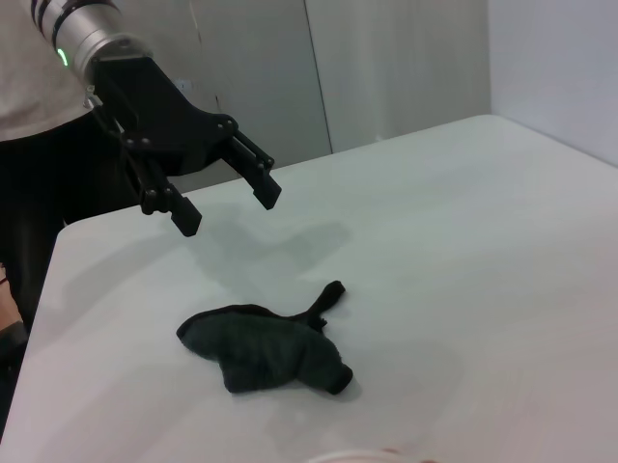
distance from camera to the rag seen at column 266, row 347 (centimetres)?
The depth is 41cm.
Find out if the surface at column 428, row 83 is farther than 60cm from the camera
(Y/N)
Y
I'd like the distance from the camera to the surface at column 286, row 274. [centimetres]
That's 54cm.
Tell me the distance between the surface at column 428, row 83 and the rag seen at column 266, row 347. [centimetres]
approx 96cm
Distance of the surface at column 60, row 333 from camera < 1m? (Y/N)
Y
